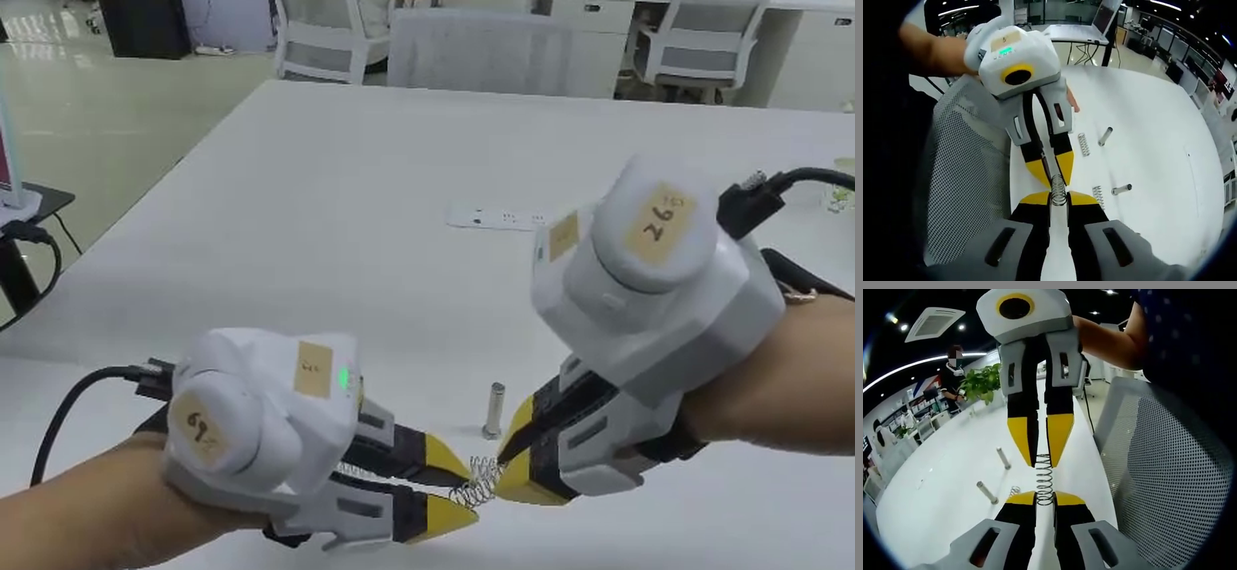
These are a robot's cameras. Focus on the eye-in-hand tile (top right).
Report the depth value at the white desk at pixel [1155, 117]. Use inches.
13.0
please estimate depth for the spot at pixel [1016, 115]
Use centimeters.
13.6
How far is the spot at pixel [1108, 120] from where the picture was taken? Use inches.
12.4
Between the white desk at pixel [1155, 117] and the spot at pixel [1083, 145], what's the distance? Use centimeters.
31.7
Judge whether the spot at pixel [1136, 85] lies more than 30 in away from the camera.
No
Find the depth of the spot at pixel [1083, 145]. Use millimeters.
271
